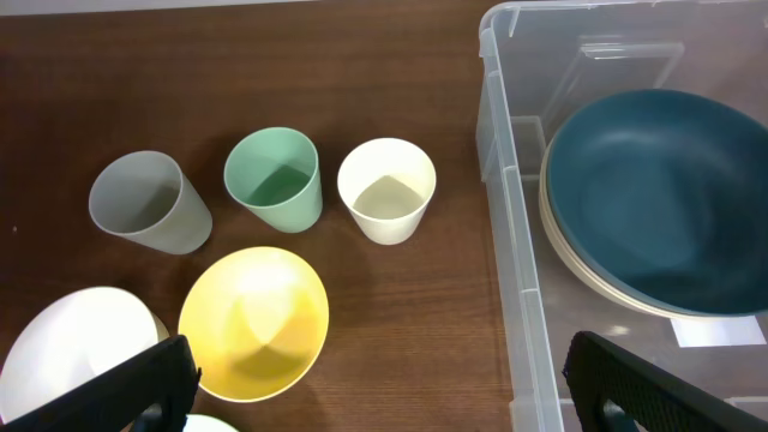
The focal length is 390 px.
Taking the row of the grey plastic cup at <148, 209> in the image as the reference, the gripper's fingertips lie below it.
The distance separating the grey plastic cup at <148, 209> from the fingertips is 13.6 in.
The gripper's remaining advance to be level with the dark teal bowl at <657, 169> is 10.7 in.
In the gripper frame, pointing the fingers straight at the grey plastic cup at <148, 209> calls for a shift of 8.7 in left and 3.1 in down.
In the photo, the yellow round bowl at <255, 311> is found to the left of the gripper.
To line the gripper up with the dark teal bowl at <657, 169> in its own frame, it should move 9.9 in right and 1.8 in down.
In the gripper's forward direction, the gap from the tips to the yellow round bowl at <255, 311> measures 8.1 in.
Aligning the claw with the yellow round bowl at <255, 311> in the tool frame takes 4.6 in left and 6.2 in down.
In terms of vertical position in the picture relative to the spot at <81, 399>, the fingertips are further up.
